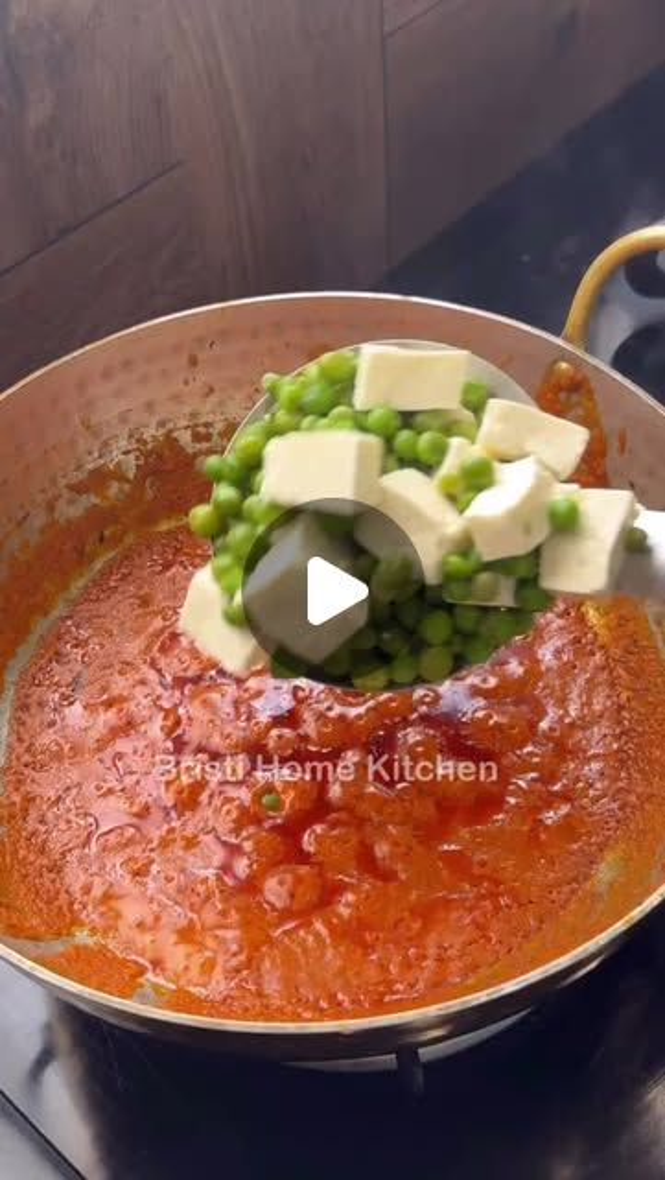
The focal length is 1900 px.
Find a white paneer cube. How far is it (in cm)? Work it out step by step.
Position in the image: (293, 592)
Edges: (295, 517), (308, 662)
Apparent size = √((308 - 295)² + (662 - 517)²) = 146 px
Physical size ≈ 3.7 cm
Depth = focal length · physical size / apparent size = 1900 · 3.7 / 146 = 48.2 cm
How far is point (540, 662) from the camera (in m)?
0.605
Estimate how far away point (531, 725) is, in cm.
58.3
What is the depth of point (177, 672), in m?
0.607
